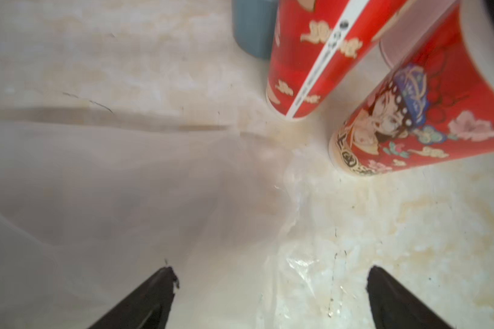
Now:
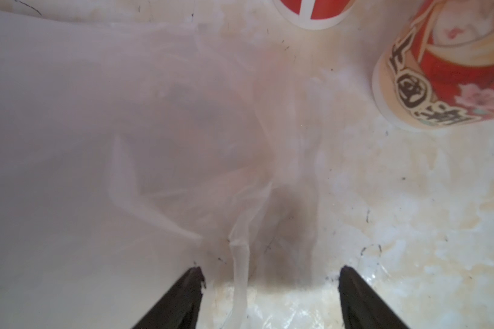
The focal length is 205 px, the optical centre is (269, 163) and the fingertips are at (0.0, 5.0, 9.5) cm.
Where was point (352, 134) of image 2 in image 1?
[321, 182]
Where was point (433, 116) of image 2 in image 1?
[361, 172]
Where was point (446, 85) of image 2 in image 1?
[363, 159]
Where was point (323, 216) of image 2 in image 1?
[310, 235]
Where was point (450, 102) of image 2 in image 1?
[367, 166]
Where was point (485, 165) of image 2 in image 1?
[394, 195]
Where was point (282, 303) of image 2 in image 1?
[290, 298]
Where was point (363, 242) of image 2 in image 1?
[335, 249]
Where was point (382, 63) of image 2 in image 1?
[333, 141]
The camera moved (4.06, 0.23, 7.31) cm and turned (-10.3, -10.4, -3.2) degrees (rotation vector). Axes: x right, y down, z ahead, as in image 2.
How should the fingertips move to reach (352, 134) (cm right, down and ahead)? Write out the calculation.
Same point in image 1: (321, 182)
Lens distortion: small, but non-square pixels can throw off triangulation
Depth ≈ 13.3 cm
Right of the camera = (x − centre x) × depth ÷ focal length = (352 − 269) × 13.3 ÷ 205 = 5.4 cm
Down from the camera = (y − centre y) × depth ÷ focal length = (134 − 163) × 13.3 ÷ 205 = -1.9 cm
Offset = (right, down, depth) − fingertips = (5.4, -1.9, 13.3) − (0.0, 5.0, 9.5) = (5.4, -6.9, 3.8) cm
Would the fingertips close on that exact spot? no
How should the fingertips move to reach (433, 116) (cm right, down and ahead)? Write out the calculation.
Same point in image 1: (361, 172)
Lens distortion: small, but non-square pixels can throw off triangulation
Depth ≈ 10.8 cm
Right of the camera ≈ 8.7 cm
Down from the camera ≈ -2.3 cm
Offset = (right, down, depth) − fingertips = (8.7, -2.3, 10.8) − (0.0, 5.0, 9.5) = (8.7, -7.3, 1.3) cm
Would the fingertips close on that exact spot? no
